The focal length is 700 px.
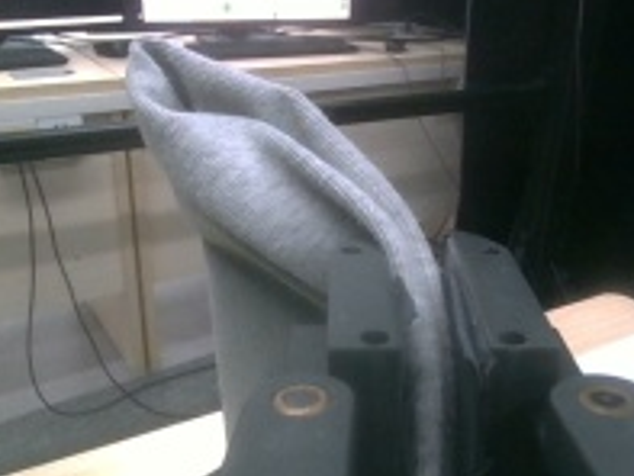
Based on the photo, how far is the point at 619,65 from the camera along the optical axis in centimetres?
152.1

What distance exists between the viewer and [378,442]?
0.078 m

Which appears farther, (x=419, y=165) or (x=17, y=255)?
(x=419, y=165)

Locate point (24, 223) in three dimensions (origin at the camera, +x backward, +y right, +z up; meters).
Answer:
(-1.381, -0.567, 0.028)

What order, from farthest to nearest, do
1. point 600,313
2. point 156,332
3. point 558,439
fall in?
1. point 156,332
2. point 600,313
3. point 558,439

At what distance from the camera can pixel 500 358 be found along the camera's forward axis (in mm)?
76

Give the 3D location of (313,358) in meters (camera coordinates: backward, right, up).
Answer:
(-0.083, 0.000, -0.014)

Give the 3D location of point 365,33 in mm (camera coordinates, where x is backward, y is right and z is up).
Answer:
(-1984, 139, 578)

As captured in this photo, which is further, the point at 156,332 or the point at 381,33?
the point at 381,33

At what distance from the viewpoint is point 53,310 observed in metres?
1.580

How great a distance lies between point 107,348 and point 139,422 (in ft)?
0.737

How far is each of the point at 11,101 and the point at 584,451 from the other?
1.399 metres

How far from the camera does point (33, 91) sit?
52.78 inches

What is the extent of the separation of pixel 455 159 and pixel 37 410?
1.219m

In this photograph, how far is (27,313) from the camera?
1458mm

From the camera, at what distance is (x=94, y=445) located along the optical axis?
58.02 inches

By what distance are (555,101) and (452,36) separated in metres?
0.567

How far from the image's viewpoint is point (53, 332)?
1.598 meters

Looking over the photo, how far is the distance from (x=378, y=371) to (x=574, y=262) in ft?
5.753

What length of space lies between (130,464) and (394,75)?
1385 mm

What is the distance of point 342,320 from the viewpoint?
83 mm

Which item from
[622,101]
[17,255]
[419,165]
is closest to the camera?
[17,255]

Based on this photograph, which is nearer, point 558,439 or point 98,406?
point 558,439
